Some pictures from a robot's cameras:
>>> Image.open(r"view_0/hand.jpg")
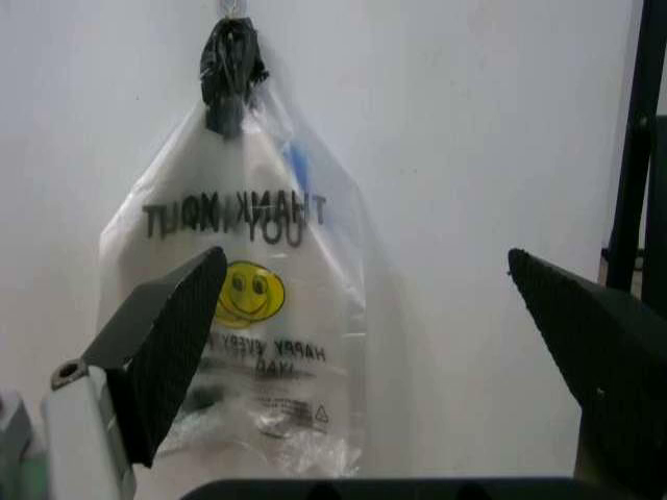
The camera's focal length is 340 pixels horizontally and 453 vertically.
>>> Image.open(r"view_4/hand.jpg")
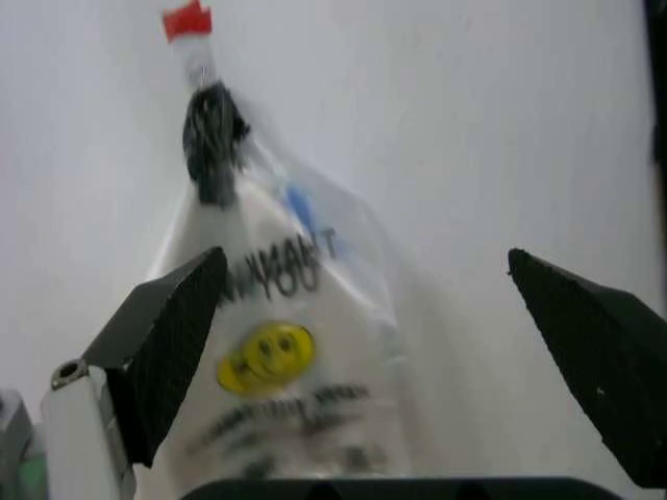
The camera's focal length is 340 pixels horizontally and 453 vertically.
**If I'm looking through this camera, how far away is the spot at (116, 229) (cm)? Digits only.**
44.1

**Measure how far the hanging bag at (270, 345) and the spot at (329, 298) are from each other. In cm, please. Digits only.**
9.8

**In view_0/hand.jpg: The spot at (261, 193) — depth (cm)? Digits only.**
42.0

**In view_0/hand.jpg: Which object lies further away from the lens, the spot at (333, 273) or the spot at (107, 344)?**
spot at (333, 273)

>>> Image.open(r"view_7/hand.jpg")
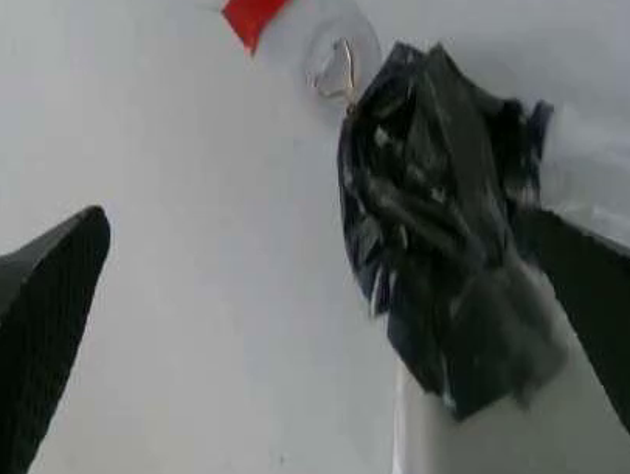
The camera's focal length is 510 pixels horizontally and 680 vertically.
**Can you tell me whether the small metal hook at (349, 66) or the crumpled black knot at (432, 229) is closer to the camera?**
crumpled black knot

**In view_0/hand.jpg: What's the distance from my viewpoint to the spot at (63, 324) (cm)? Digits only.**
47.8

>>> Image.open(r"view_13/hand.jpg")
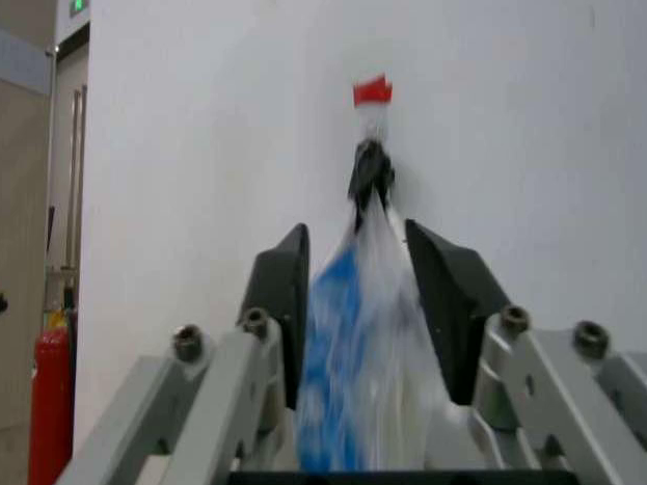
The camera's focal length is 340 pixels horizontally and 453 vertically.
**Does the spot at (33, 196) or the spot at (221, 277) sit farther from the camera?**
spot at (33, 196)

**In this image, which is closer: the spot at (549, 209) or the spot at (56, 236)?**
spot at (549, 209)

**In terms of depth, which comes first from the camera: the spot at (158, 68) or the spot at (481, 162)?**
spot at (481, 162)

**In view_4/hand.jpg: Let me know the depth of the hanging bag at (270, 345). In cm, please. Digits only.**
42.6

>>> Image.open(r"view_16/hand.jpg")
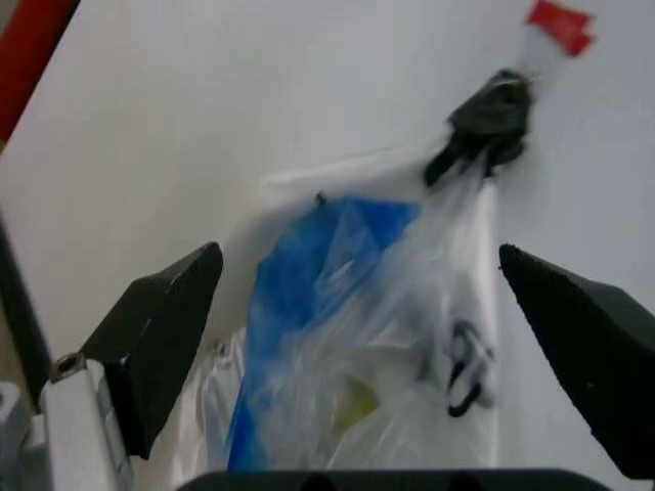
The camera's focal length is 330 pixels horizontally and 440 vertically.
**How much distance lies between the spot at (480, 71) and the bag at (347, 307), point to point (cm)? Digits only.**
22.5

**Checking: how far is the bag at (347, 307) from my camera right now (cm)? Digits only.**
30.1

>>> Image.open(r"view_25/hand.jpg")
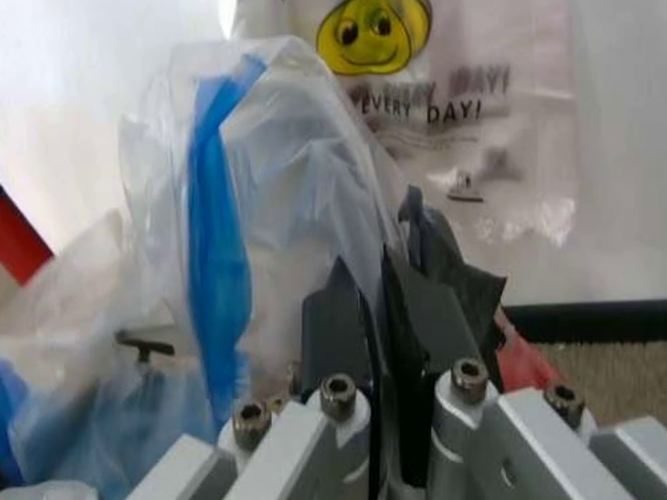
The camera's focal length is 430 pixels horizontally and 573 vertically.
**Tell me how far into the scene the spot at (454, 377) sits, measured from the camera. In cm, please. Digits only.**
9.0

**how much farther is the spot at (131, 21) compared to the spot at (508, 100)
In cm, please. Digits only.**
13.7

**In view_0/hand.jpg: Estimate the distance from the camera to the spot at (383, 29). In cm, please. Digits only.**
42.4

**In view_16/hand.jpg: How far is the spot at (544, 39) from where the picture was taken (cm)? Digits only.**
31.5

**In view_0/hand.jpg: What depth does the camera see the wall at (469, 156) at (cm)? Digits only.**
44.4

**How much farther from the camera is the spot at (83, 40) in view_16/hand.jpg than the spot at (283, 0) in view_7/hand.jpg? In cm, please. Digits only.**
39.7

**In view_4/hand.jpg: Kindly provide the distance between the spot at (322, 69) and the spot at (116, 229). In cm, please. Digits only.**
30.7

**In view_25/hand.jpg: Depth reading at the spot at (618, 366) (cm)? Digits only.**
50.5

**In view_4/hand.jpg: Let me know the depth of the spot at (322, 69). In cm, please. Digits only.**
40.6

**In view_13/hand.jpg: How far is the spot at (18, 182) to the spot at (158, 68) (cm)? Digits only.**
158.2

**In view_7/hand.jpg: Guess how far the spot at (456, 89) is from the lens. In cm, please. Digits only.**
18.1

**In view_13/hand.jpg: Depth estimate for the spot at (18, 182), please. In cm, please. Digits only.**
173.5

